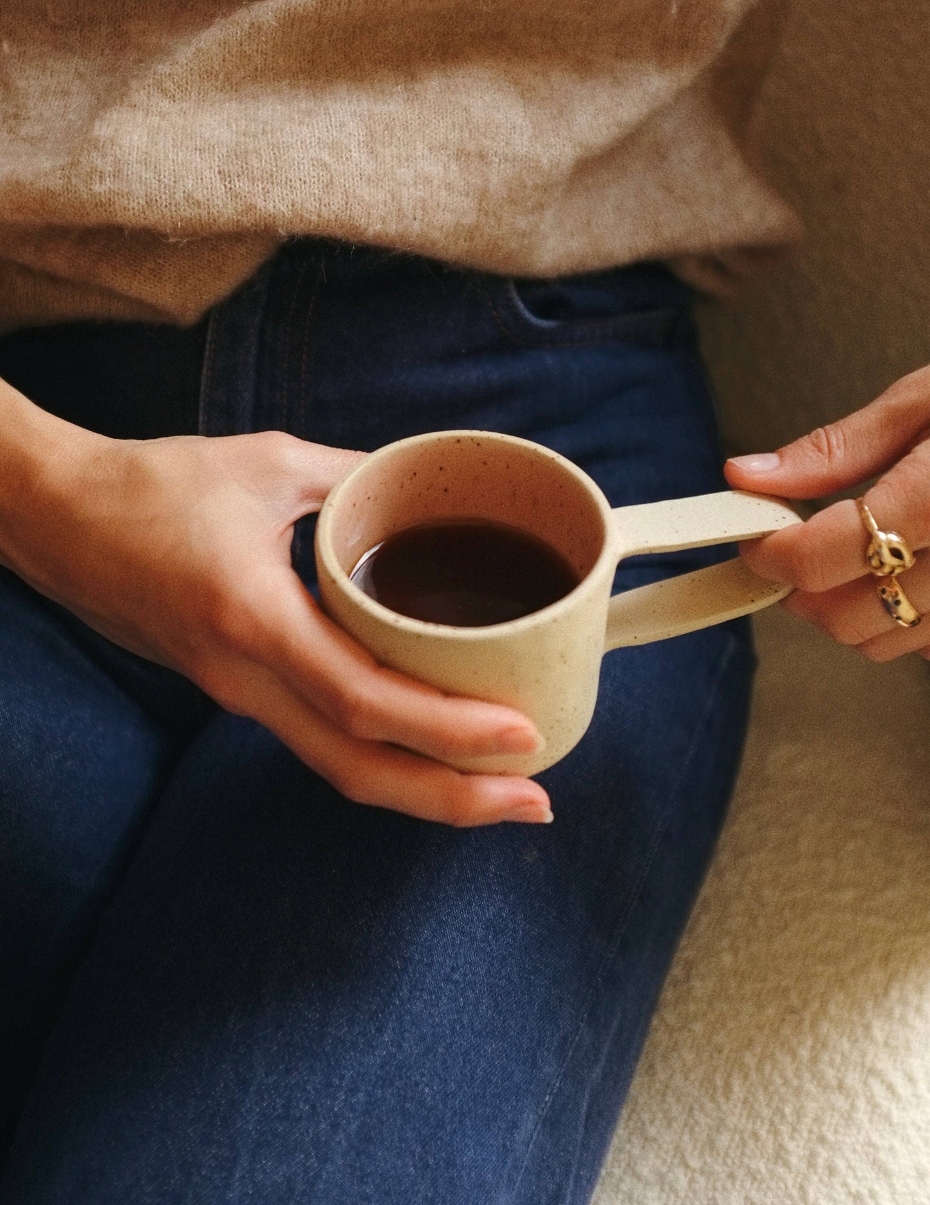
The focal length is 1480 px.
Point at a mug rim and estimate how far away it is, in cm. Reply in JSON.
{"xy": [446, 626], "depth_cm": 39.0}
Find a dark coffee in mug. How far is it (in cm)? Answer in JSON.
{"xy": [465, 572], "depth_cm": 45.9}
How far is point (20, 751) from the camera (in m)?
0.500
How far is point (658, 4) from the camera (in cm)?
49.5
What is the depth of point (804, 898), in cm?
50.8
